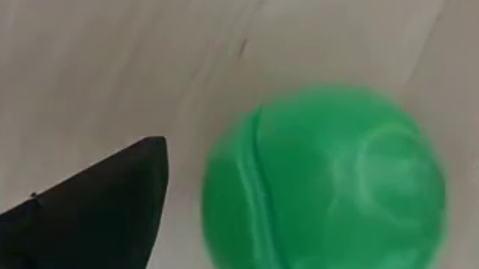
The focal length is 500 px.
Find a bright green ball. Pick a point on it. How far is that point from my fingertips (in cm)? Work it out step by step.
Where the fingertips would meet: at (324, 156), depth ~ 10.9 cm
Bright green ball: at (323, 205), depth ~ 8.2 cm
Forward = object depth - fingertip depth = 8.2 - 10.9 = -2.7 cm
Right of the fingertips ~ -0.3 cm
Down from the fingertips ~ 0.4 cm
Distance = sqrt(forward**2 + right**2 + down**2) = sqrt((-2.7)**2 + (-0.3)**2 + 0.4**2) = 2.7 cm
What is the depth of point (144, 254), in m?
0.092
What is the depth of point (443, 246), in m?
0.141
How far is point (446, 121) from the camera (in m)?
0.137
